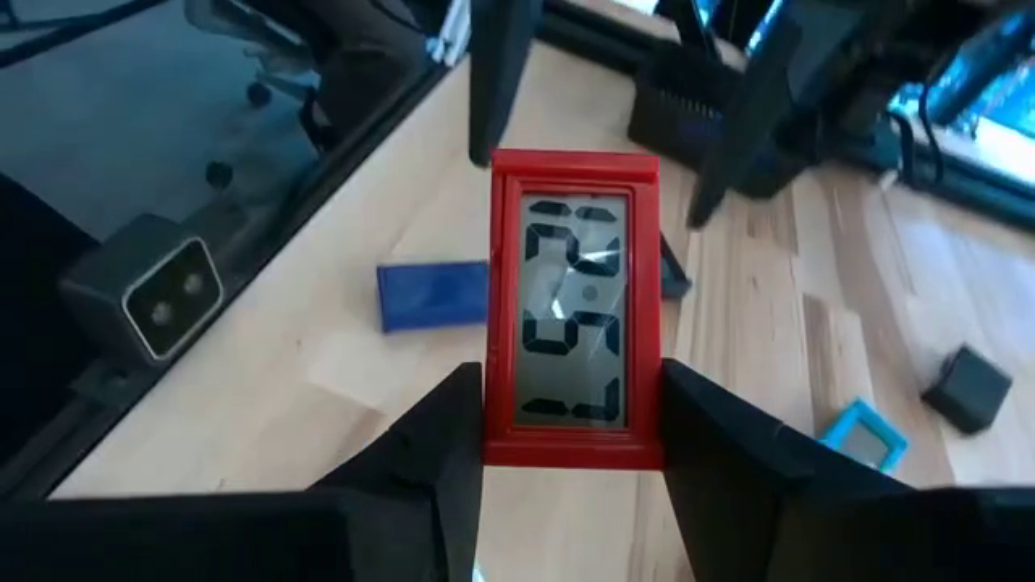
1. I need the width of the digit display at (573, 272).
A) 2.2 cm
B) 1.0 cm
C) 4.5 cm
A
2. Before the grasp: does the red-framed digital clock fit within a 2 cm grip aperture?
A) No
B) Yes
A
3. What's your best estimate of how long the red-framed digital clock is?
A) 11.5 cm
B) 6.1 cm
B
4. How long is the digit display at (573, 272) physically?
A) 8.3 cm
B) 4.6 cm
B
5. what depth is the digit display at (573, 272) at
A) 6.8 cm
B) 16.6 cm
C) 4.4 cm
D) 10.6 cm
D
